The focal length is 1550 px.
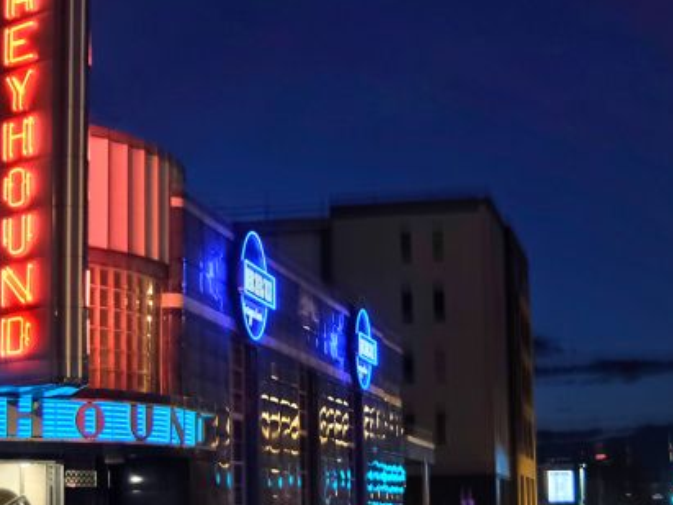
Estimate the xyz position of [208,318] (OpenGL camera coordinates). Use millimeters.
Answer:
(-2414, -1256, -29228)

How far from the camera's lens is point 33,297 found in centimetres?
2310

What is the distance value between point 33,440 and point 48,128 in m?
4.77

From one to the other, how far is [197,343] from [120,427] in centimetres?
433

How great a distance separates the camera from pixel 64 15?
77.1 ft

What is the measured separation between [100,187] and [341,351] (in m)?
17.3

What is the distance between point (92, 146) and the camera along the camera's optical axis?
2541cm

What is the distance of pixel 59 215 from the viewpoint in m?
23.2

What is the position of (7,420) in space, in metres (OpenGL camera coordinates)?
(-5.01, -2.55, -23.51)

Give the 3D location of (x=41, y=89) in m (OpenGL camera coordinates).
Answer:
(-4.43, 2.45, -23.35)

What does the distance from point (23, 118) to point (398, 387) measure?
97.5ft

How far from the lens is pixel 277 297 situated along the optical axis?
3459 cm

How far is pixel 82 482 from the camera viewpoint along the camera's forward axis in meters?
26.5

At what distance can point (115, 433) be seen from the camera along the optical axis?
2428 centimetres

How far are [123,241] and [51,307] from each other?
3.06 m

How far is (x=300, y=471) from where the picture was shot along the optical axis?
37.1 metres

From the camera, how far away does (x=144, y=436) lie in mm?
24788

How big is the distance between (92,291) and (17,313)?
7.51 feet
